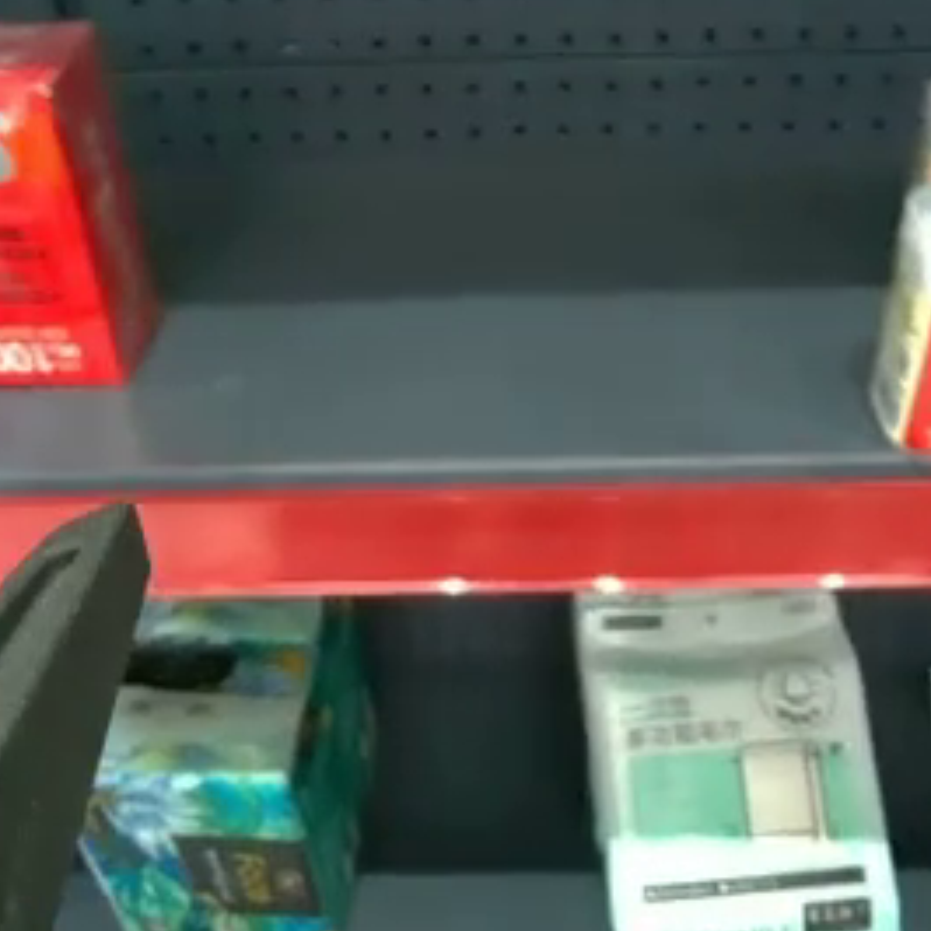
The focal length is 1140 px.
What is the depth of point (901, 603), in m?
0.840
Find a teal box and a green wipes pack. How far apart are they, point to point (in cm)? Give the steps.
Teal box: pixel (239, 743), depth ≈ 59.0 cm
Green wipes pack: pixel (736, 789), depth ≈ 70.7 cm
Difference in the image plane ≈ 28.3 cm
Depth difference = 70.7 − 59.0 = 11.7 cm
Straight-line distance = √(difference in the image plane² + depth difference²) = √(28.3² + 11.7²) = 30.6 cm
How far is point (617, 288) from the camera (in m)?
0.515
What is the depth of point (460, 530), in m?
0.417
